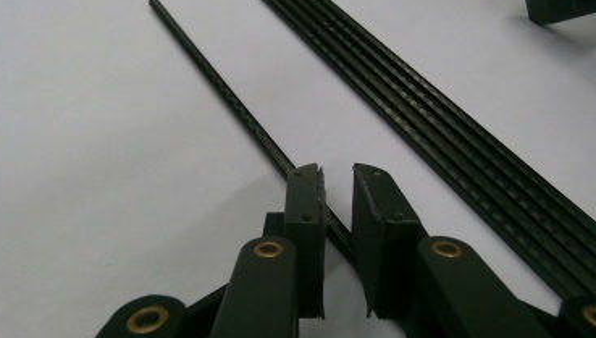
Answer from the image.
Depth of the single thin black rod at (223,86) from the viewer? The single thin black rod at (223,86) lies at roughly 13.4 centimetres from the camera.
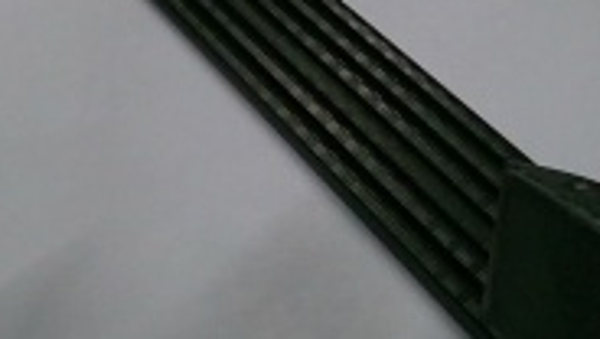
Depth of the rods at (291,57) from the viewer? The rods at (291,57) lies at roughly 14.1 centimetres from the camera.
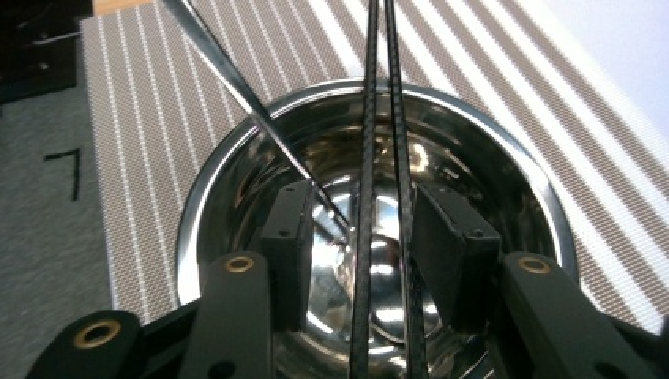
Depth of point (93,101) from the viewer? Point (93,101) lies at roughly 20.8 centimetres from the camera.
